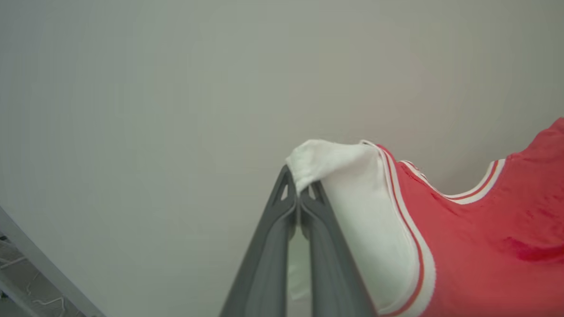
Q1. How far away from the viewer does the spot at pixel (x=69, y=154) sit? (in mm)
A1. 297 mm from the camera.

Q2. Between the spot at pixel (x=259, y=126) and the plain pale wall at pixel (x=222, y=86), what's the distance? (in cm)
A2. That's roughly 6.7 cm.

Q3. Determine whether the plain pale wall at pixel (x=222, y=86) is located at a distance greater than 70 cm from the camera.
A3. no

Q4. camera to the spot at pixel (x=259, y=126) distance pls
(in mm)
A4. 304 mm.

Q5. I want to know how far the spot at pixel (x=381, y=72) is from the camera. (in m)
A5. Depth: 0.313 m.

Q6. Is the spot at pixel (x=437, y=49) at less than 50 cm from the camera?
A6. yes

